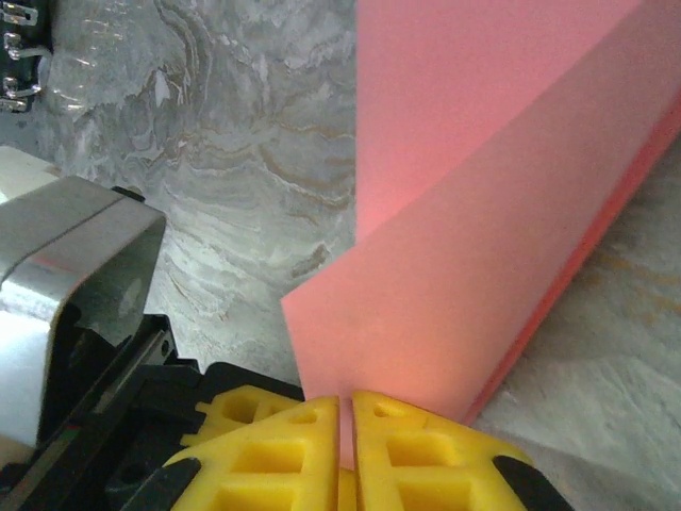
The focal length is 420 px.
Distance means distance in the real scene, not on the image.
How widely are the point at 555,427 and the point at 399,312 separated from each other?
0.042m

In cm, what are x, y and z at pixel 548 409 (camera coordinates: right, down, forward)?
(4.4, 3.3, 8.9)

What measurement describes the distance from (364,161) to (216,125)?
9.5 cm

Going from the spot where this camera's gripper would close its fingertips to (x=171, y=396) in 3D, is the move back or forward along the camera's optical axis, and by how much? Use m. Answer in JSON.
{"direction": "forward", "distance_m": 0.028}

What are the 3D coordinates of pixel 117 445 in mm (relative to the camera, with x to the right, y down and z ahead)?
(-59, 50, 109)

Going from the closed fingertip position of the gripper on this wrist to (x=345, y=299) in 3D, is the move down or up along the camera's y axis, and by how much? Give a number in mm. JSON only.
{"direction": "up", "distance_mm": 26}

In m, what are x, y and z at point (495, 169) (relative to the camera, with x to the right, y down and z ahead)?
(0.030, -0.017, 0.081)

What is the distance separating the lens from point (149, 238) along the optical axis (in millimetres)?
97

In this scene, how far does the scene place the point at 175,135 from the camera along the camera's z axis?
0.219m

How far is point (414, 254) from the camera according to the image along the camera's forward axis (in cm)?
8.7

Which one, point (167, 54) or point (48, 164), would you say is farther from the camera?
point (167, 54)

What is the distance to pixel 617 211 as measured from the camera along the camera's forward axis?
0.073m

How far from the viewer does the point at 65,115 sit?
0.431 m

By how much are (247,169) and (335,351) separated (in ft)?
0.319

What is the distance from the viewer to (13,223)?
7.3 centimetres

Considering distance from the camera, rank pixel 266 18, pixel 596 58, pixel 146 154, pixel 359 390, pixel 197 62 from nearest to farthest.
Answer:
pixel 596 58 → pixel 359 390 → pixel 266 18 → pixel 197 62 → pixel 146 154

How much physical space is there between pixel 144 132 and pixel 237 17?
129mm

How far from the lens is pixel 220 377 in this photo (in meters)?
0.132

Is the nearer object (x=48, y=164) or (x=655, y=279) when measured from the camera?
(x=655, y=279)

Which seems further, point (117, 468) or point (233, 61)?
point (233, 61)

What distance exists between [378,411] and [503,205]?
0.047 metres

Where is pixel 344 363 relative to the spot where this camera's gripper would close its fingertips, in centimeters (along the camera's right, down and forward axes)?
(-0.1, -1.0, 0.3)

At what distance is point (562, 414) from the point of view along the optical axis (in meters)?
0.086

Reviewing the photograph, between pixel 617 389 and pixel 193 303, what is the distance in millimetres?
210

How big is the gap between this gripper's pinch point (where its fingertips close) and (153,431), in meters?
0.060

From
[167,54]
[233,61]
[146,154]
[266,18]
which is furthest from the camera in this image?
[146,154]

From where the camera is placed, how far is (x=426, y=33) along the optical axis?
96mm
